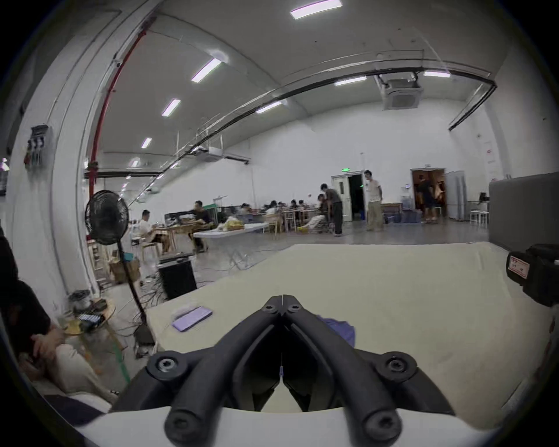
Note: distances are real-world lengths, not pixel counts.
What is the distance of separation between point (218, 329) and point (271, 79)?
6.294 meters

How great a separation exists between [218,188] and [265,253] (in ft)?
28.551

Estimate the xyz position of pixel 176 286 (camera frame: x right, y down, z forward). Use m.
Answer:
(-1.082, 0.655, 1.436)

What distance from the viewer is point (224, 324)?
0.503 meters

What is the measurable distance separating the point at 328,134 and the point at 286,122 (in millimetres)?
2350

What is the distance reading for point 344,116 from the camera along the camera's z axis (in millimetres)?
6049

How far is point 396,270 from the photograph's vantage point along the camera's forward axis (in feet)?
2.430

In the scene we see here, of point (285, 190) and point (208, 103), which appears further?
point (285, 190)

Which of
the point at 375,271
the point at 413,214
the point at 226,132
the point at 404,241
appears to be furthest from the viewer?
the point at 226,132

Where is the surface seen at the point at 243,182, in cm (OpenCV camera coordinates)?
(-212.2, -248.3, 940.9)

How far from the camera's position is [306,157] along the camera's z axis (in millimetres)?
7315

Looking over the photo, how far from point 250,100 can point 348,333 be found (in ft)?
23.682

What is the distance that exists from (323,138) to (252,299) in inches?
303.06

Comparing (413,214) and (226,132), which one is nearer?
(413,214)

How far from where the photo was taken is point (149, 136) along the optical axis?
5.773 metres

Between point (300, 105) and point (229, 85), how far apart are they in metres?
3.084

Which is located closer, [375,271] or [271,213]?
[375,271]

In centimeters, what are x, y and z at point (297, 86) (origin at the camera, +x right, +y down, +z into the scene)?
(63.4, -489.9, 456.6)

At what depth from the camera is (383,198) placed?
584.5 centimetres

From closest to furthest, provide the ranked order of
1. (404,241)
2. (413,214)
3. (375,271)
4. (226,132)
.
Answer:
(375,271) < (404,241) < (413,214) < (226,132)

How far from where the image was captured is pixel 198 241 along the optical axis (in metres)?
3.764

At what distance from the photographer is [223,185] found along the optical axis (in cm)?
1035.2

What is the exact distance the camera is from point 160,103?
3976 mm
